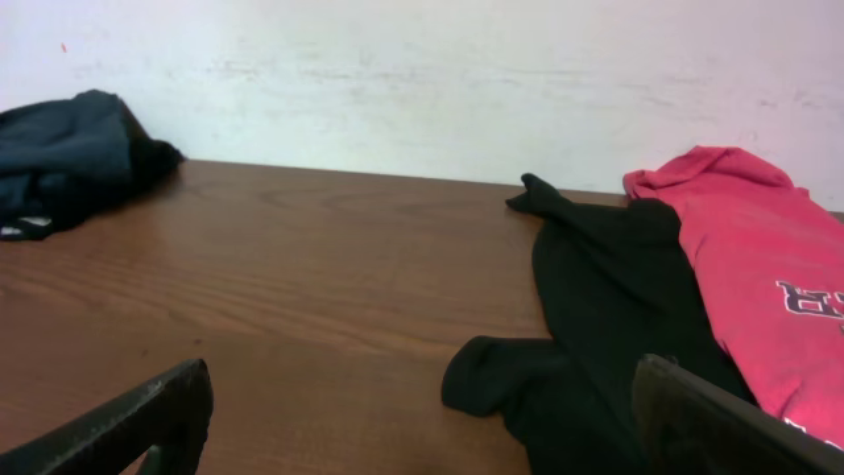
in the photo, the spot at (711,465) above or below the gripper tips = Below.
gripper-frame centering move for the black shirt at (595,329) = Right by 13.7 cm, down by 13.4 cm.
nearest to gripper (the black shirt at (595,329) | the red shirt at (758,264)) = The black shirt.
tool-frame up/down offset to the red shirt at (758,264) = Down by 11.7 cm.
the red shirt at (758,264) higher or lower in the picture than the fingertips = Higher.
